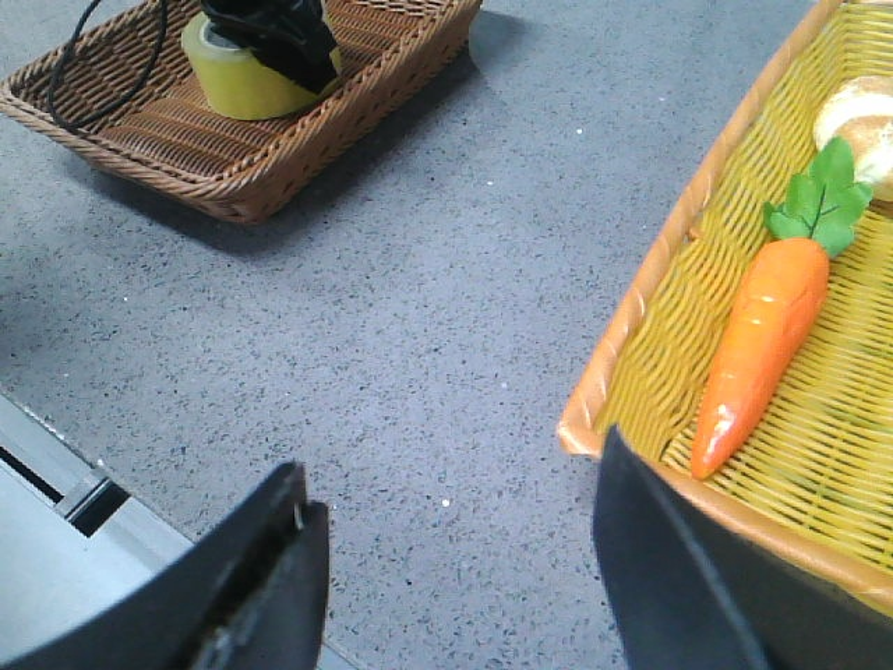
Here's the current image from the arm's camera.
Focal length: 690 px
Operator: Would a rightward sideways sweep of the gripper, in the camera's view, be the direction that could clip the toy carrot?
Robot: yes
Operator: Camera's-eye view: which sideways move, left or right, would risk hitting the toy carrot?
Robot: right
